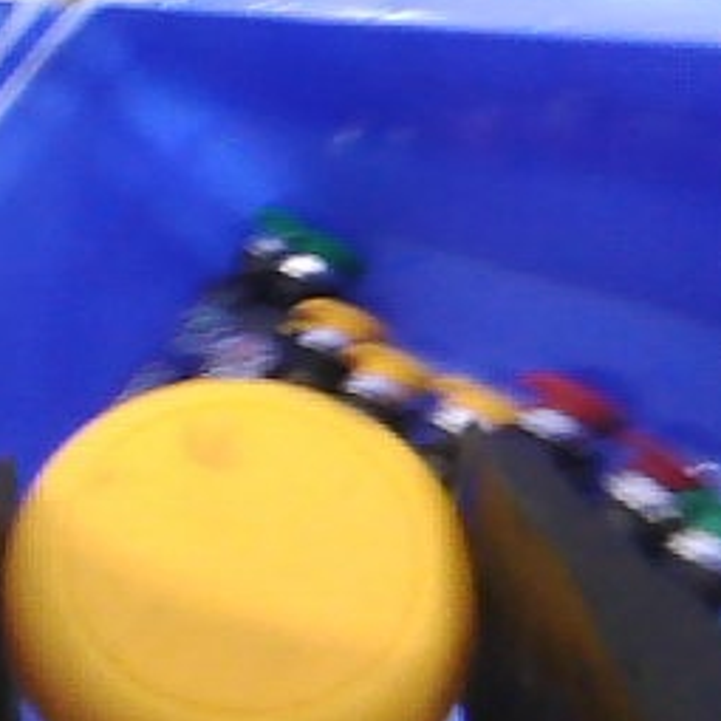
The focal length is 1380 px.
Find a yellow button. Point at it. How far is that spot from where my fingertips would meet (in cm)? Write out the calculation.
Where the fingertips would meet: at (238, 554), depth ≈ 11.7 cm
Yellow button: at (241, 575), depth ≈ 9.4 cm
Forward = object depth - fingertip depth = 9.4 - 11.7 = -2.3 cm
Right of the fingertips ≈ 0.0 cm
Down from the fingertips ≈ -0.5 cm
Total distance = √(forward² + right² + down²) = √((-2.3)² + 0.0² + (-0.5)²) = 2.4 cm
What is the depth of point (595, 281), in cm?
48.7
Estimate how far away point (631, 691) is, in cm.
7.6
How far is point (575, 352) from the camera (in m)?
0.485
